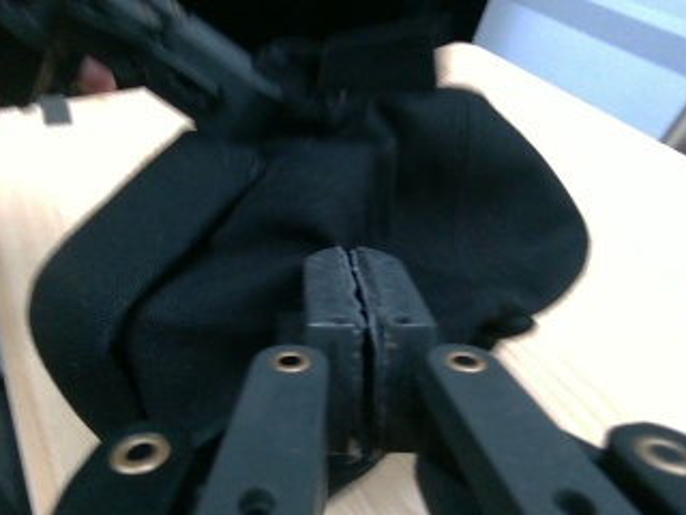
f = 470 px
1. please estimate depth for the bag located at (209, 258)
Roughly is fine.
About 120mm from the camera.
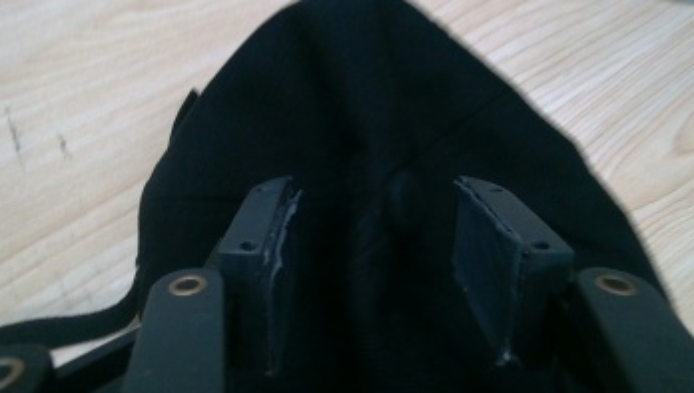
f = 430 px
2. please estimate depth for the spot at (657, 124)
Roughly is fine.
About 204mm from the camera.
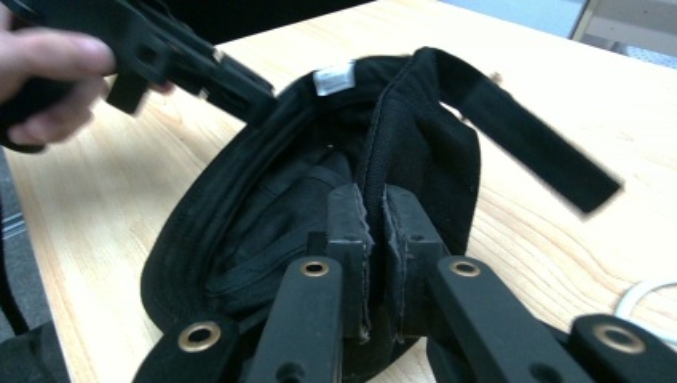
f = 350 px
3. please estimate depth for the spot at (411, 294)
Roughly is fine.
About 77mm from the camera.
